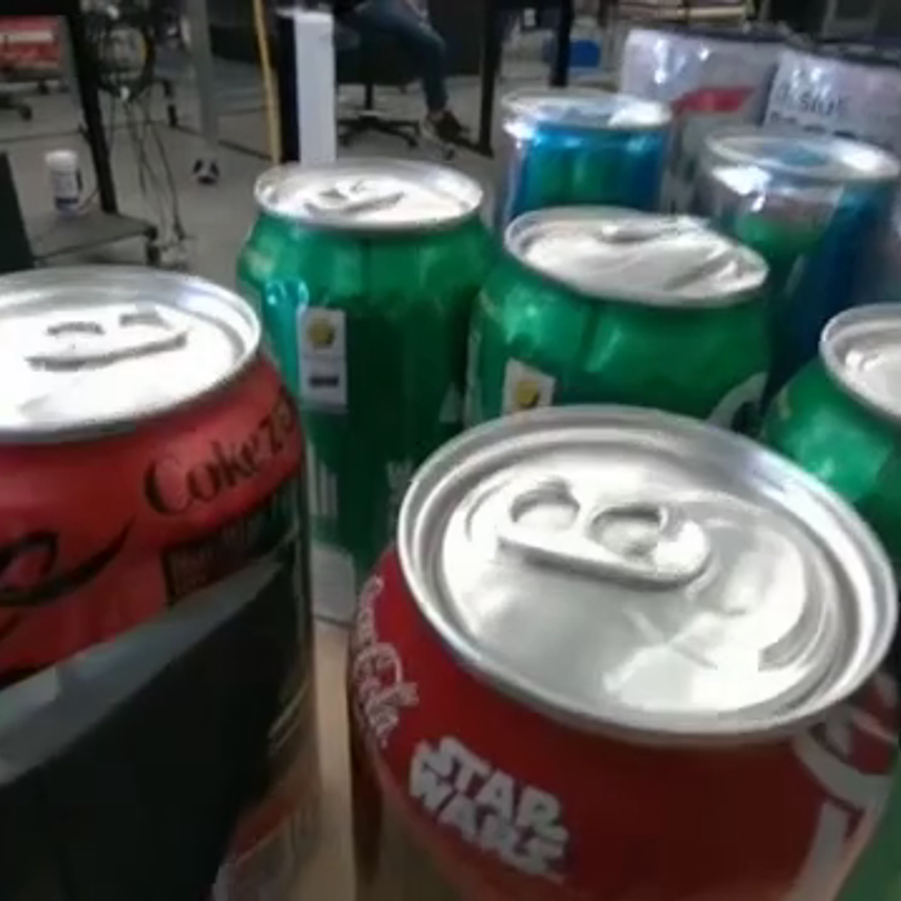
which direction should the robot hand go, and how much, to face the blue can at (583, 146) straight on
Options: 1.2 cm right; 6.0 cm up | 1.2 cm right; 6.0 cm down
1.2 cm right; 6.0 cm up
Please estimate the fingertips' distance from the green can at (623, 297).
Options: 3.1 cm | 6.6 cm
6.6 cm
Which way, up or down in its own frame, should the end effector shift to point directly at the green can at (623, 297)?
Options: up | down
up
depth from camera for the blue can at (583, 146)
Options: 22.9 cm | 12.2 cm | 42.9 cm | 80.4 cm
22.9 cm
